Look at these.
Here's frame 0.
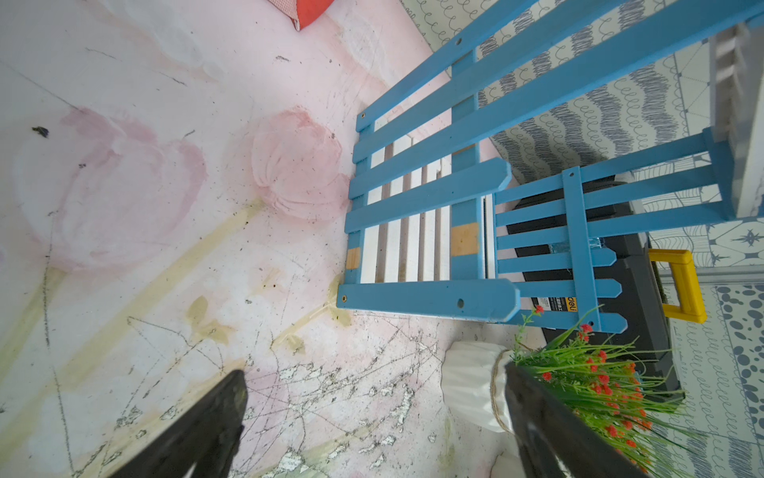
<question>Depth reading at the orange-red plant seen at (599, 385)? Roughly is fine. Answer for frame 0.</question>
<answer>25 cm</answer>
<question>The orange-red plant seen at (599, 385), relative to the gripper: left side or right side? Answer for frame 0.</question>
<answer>right</answer>
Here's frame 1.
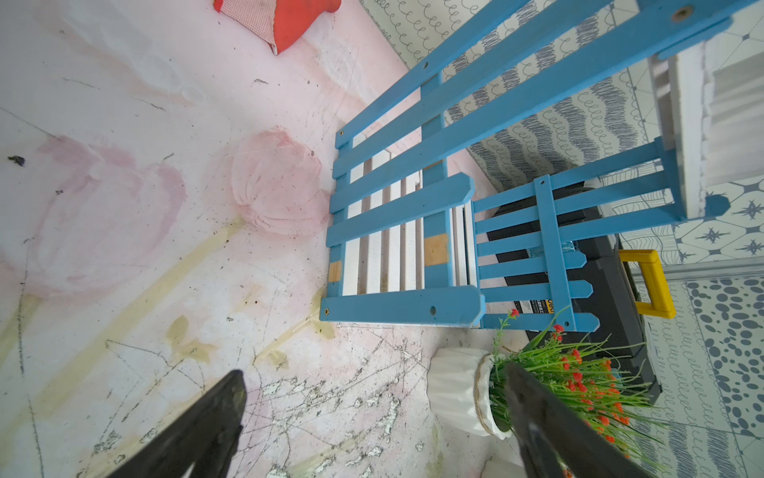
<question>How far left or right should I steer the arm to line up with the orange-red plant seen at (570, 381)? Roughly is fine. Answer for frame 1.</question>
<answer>20 cm right</answer>
